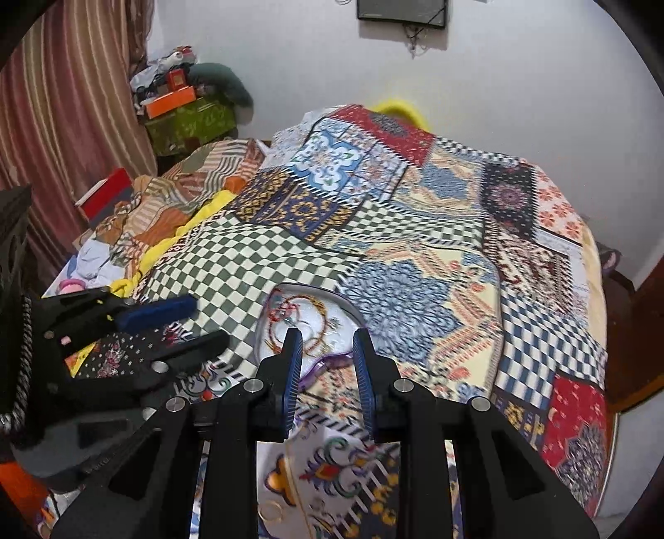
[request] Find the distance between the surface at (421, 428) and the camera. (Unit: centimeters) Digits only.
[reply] 5.6
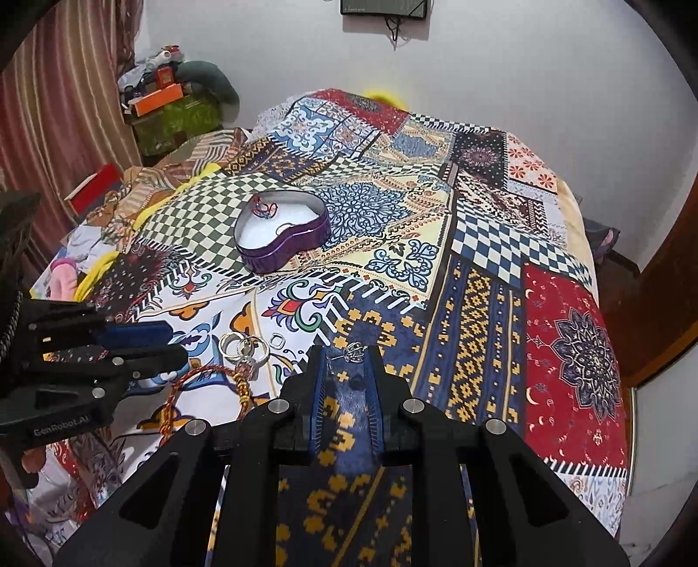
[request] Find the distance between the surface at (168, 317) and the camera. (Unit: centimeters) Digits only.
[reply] 22.0
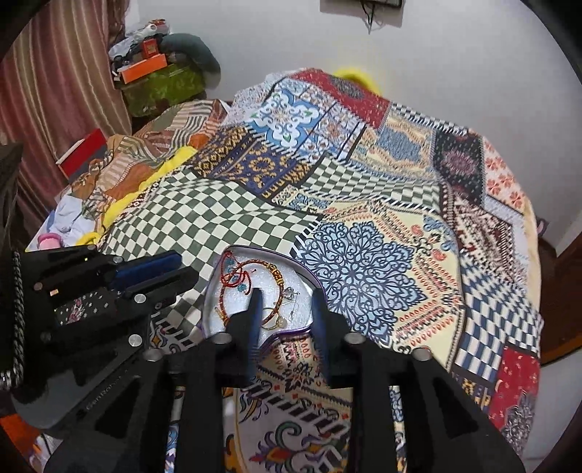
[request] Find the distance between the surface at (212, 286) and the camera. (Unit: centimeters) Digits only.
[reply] 18.3
